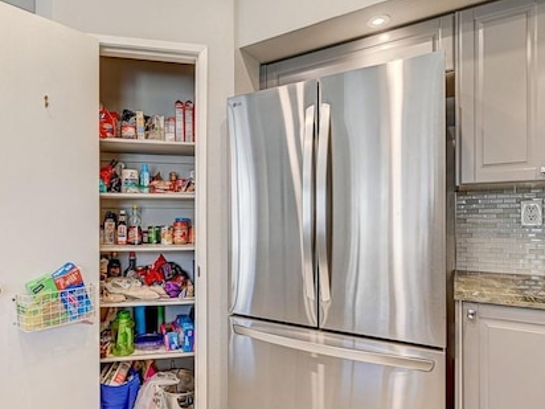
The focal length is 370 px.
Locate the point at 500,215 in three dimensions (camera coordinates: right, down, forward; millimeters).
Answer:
(1093, 59, 2003)

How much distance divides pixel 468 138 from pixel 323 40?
0.85 m

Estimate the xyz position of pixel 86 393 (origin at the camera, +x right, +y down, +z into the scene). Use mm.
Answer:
(-891, 908, 1618)

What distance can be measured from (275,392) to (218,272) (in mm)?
656

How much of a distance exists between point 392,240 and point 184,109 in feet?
4.42

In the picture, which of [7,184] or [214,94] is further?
[214,94]

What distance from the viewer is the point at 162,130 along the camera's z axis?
7.02 feet

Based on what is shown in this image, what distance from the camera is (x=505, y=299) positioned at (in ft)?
4.87

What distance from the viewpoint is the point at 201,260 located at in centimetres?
195

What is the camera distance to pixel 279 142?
68.6 inches

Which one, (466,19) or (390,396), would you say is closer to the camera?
(390,396)

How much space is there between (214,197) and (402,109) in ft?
3.22

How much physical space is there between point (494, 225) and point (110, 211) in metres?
2.13

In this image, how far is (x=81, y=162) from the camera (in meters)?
1.64

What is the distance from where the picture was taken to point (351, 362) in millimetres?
1577

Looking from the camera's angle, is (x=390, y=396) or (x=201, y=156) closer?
(x=390, y=396)

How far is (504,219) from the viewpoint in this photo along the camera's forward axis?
1995 millimetres

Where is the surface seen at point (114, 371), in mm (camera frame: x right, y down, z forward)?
(-912, 962, 1975)

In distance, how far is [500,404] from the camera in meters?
1.49

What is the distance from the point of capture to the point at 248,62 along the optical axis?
2.15 meters

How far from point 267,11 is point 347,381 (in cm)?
183
